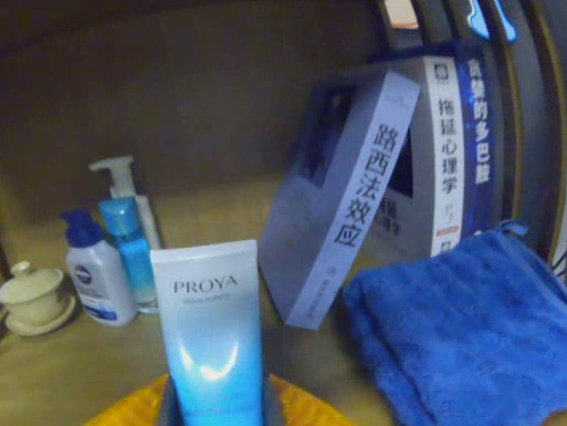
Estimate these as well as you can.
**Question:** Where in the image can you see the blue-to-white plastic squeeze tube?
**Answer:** <212, 364>

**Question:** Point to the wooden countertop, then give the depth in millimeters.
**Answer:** <35, 386>, 225 mm

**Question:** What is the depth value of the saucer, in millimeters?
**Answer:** 302 mm

